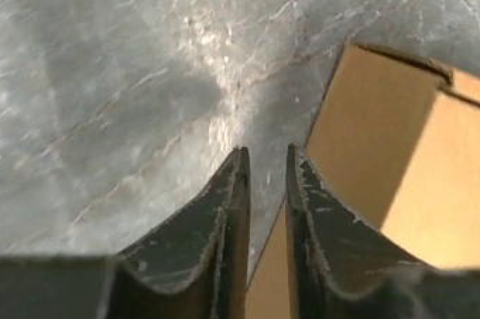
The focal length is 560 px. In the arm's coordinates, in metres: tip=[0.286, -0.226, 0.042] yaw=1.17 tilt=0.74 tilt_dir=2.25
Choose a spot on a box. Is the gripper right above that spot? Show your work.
Box: at (473, 175)
Going straight down, the gripper lands at: (226, 130)
Gap right in the picture ≈ 0.056 m
Gap up in the picture ≈ -0.006 m
Picture right, in the arm's axes = (cos(yaw), sin(yaw)) = (cos(1.17), sin(1.17)) = (0.390, 0.921)
Picture up, in the arm's axes = (-sin(yaw), cos(yaw)) = (-0.921, 0.390)
Move = gap right · picture right + gap up · picture up = 0.056 · (0.390, 0.921) + (-0.006) · (-0.921, 0.390) = (0.027, 0.049) m
New position = tip + move = (0.286, -0.226) + (0.027, 0.049) = (0.313, -0.177) m
Length of the move = √(0.027² + 0.049²) = 0.056 m
Lined up (within 0.02 m)? 0.056 ≥ 0.02, so no
